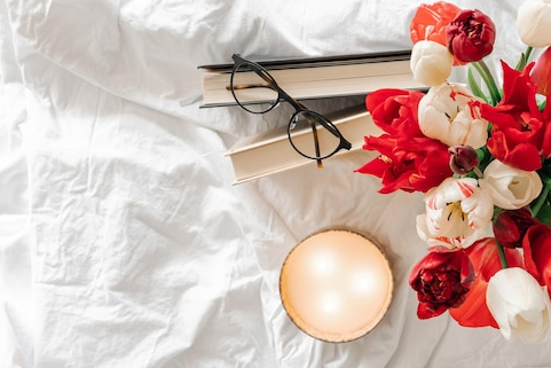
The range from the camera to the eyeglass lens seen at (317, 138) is 91.7 centimeters.
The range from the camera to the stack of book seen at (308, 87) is 91.4 centimeters.
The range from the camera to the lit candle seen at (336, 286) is 92.8 centimeters.
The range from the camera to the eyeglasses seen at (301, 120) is 94.2 centimeters.
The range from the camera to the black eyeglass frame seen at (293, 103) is 90.8 centimeters.
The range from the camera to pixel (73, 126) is 99.1 centimeters.
